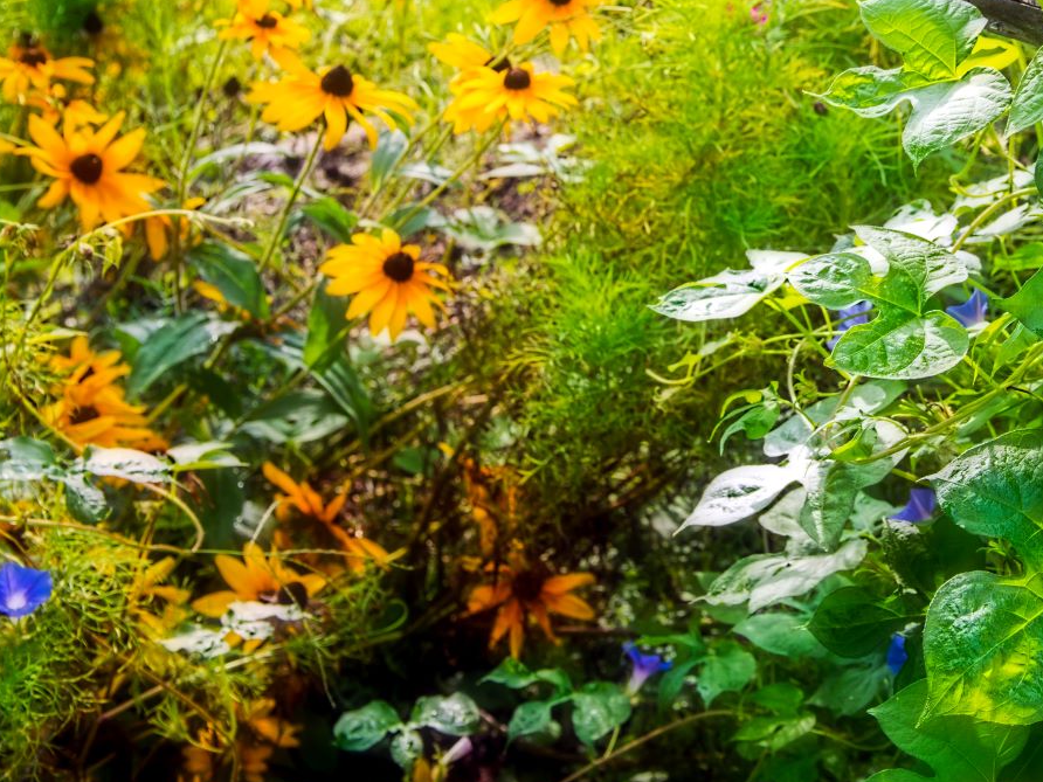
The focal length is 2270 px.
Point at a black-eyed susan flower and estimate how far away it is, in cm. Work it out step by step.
Location: (331, 101)
Edge pixels: (250, 95), (414, 110)
Apparent size = √((414 − 250)² + (110 − 95)²) = 165 px
True size ≈ 7.8 cm
Depth = focal length × true size ÷ apparent size = 2270 × 7.8 ÷ 165 = 107.3 cm
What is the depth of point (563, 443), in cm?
110.5
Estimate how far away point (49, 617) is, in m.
0.958
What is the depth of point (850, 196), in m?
1.130
